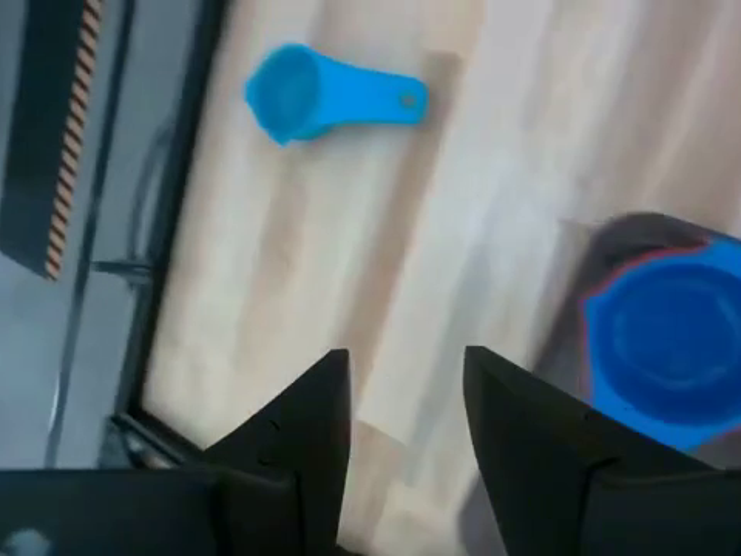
Q: from the fingertips, is the basket located at (633, 238) under 35 cm away
(yes/no)
A: yes
Q: Looking at the image, how far left or right of the fingertips is the blue cup located at (690, 343) (cm)? Digits only. Positive means right.
A: +16.7
Q: How far should the end effector advance along its axis to be level with the blue cup located at (690, 343) (cm)? Digits only.
A: 14.3
